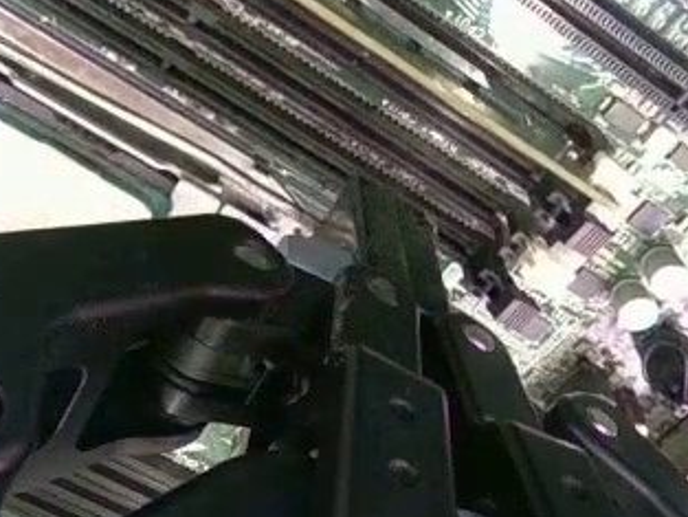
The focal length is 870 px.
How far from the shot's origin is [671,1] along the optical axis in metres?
0.158

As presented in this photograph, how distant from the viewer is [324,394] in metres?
0.096

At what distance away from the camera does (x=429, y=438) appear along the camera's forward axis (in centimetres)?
9.0

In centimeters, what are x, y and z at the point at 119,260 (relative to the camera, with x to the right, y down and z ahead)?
(-2.5, 0.0, 9.7)

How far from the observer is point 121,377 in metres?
0.105

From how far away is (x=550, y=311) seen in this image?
7.60 inches

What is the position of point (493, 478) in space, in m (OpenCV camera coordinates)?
(0.017, 0.025, 0.099)

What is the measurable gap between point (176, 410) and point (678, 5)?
11.5cm

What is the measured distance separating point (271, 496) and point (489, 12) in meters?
0.109

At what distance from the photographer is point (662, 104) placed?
0.523 ft

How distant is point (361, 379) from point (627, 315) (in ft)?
0.348

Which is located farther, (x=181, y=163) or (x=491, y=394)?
(x=181, y=163)

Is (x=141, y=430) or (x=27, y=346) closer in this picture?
(x=27, y=346)

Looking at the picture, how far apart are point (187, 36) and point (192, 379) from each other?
0.261 feet

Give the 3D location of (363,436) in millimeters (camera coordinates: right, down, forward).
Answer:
(2, 17, 85)

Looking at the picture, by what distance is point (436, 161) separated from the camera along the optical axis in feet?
0.563

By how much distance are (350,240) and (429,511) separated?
0.070 metres

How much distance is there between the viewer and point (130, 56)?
0.539 ft

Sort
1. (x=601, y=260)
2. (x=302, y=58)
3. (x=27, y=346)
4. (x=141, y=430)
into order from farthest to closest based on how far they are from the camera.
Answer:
(x=601, y=260), (x=302, y=58), (x=141, y=430), (x=27, y=346)

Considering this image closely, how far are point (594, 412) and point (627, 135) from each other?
71 millimetres

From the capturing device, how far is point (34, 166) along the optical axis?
0.558 ft

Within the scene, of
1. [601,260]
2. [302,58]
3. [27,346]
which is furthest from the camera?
[601,260]

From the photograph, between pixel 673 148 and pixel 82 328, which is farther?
pixel 673 148
